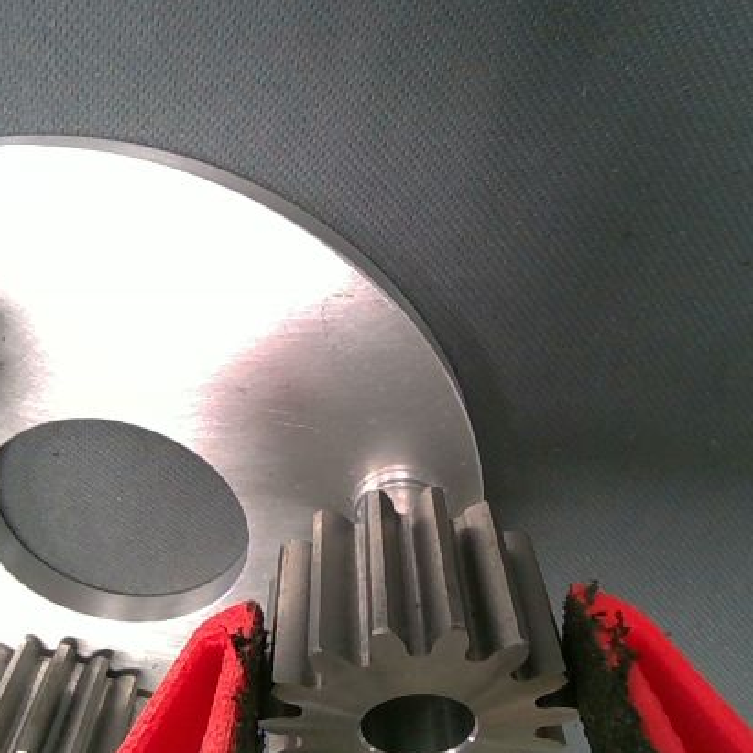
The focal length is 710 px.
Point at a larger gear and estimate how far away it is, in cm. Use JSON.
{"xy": [418, 656], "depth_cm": 8.1}
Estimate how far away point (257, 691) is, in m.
0.08
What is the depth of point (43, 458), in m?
0.13
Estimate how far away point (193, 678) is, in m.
0.08
